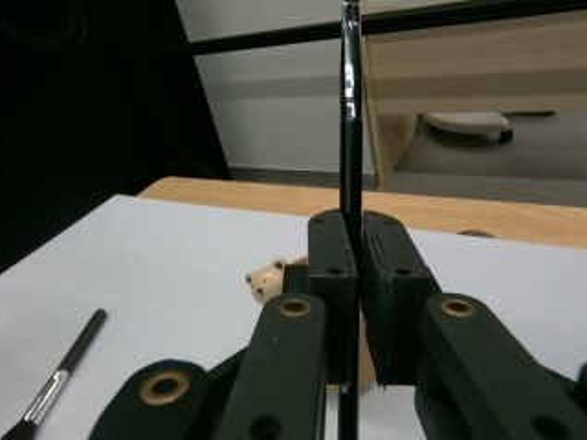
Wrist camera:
Give me the depth of the surface at [173, 109].
Answer:
1.55 metres.
Give me the depth of the surface at [123, 24].
Answer:
1.35 metres.
Give me the depth of the surface at [202, 173].
Answer:
1.70 metres.
Give me the depth of the surface at [79, 147].
Answer:
1.34 metres.
Give me the depth of the surface at [395, 407].
Answer:
0.27 metres.
Give me the depth of the surface at [228, 334].
Answer:
0.36 metres.
